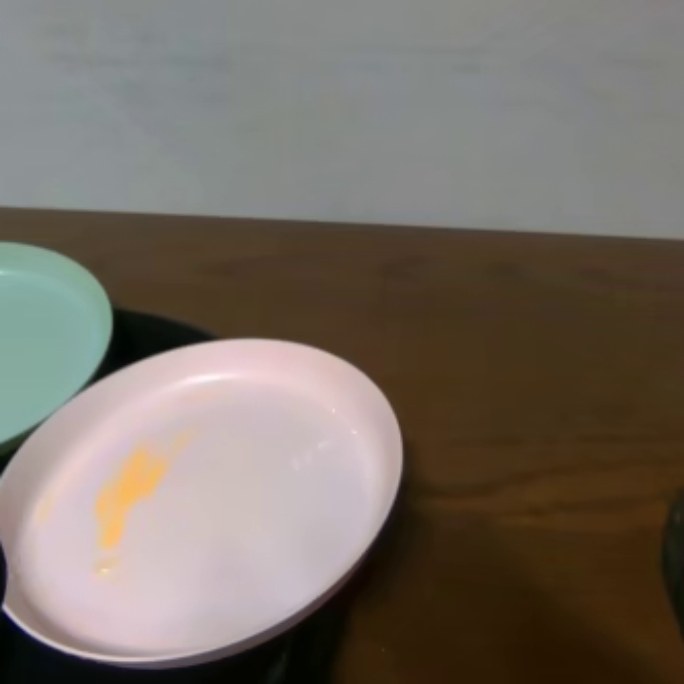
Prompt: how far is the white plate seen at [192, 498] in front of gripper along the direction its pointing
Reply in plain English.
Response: 17.5 cm more.

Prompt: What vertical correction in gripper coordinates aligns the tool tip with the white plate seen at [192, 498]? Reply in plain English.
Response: Move 13.7 cm down.

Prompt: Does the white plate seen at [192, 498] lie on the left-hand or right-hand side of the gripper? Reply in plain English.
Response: Should be left.

